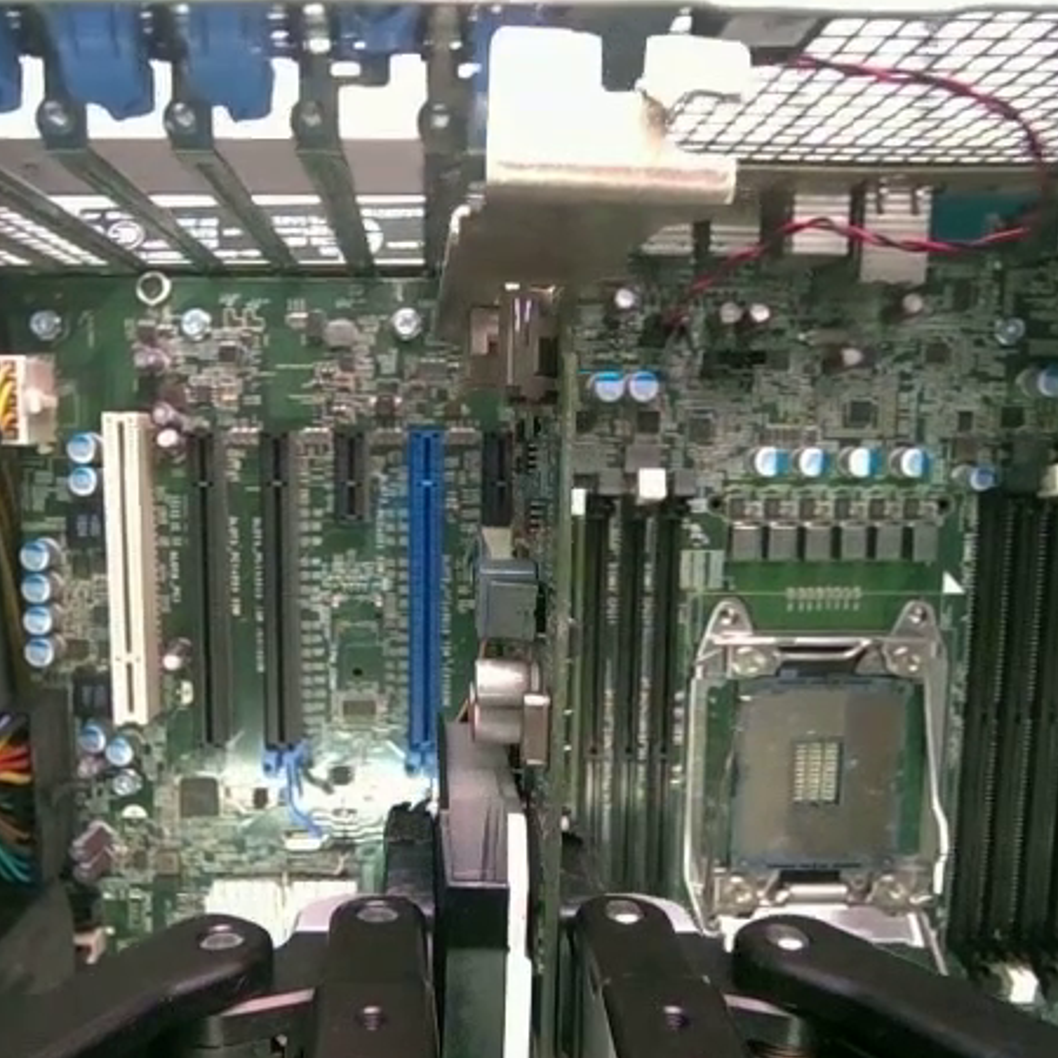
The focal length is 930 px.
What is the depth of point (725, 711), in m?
0.269
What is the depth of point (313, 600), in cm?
26.4
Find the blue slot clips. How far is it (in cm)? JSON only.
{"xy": [196, 71], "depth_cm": 13.6}
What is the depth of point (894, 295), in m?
0.255
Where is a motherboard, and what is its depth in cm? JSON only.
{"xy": [819, 567], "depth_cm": 26.6}
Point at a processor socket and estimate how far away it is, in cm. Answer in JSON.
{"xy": [828, 767], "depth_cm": 27.1}
